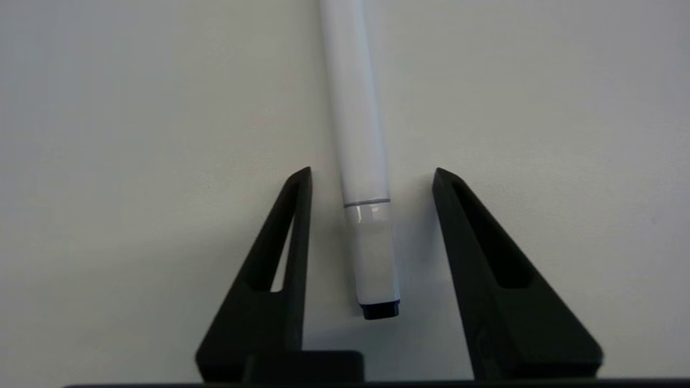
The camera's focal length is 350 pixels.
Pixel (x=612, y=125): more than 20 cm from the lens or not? no
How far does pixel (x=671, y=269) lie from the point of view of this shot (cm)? approximately 13.0 cm
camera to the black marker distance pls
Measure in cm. approximately 12.2 cm
